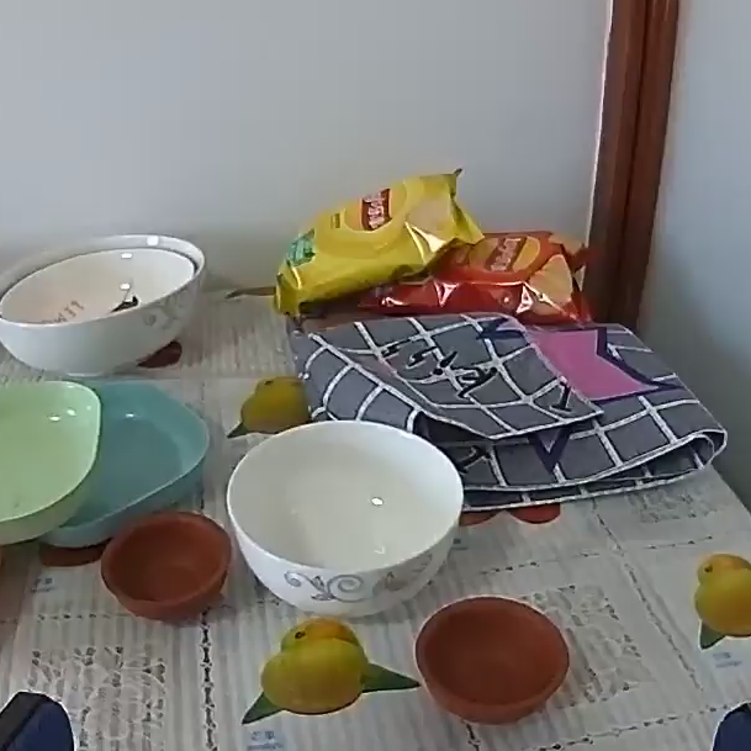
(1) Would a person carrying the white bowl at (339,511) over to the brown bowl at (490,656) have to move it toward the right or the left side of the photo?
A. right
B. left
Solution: A
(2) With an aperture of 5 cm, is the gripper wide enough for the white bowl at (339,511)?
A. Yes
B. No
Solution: B
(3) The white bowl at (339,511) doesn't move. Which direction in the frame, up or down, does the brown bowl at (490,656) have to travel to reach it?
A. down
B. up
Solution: B
